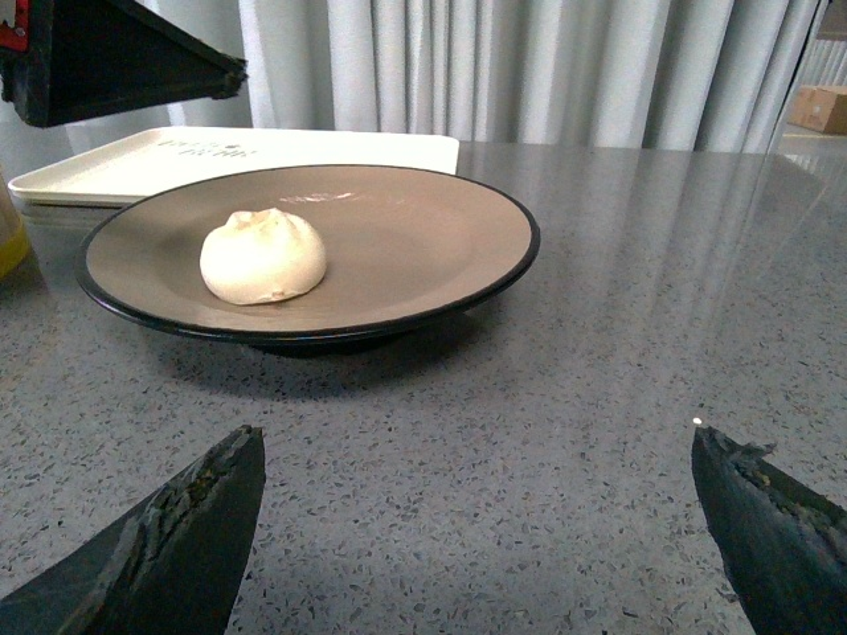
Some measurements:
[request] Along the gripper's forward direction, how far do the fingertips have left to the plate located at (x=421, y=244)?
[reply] 21.4 centimeters.
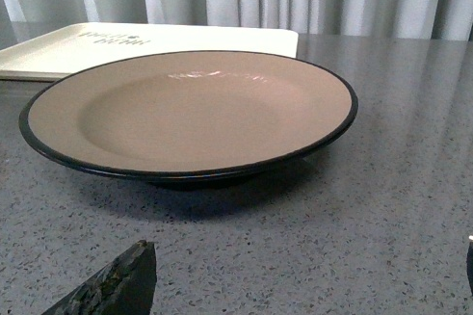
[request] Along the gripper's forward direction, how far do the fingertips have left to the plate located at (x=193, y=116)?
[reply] 21.0 centimeters.
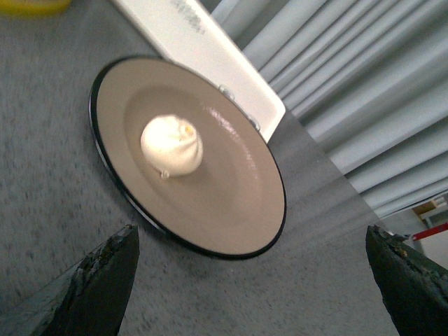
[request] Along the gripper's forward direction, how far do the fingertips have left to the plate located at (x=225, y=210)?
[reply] 13.9 centimeters.
